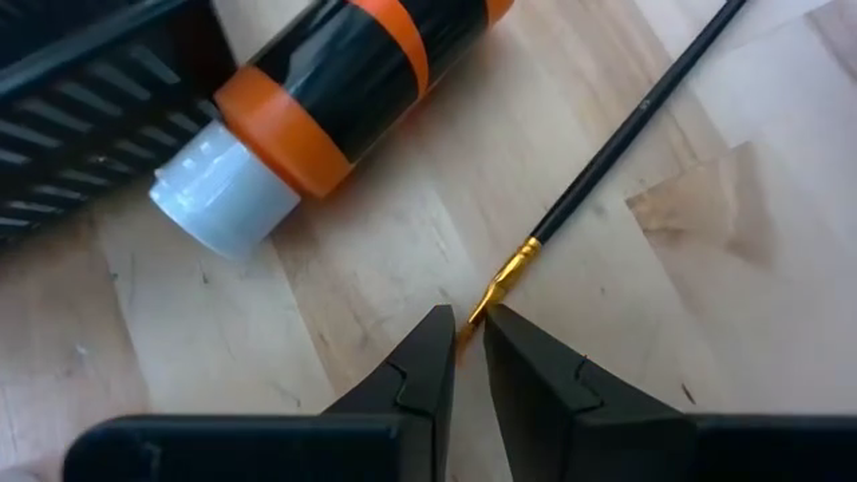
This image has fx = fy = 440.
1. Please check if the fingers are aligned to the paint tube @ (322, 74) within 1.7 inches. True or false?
False
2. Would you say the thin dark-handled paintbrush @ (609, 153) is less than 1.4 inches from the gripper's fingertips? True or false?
False
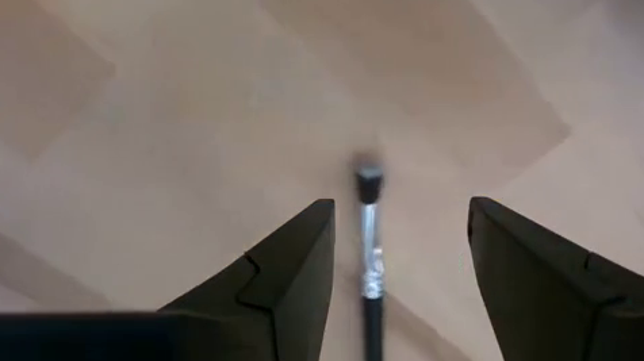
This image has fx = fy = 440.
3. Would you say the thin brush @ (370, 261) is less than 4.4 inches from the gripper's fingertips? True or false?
True
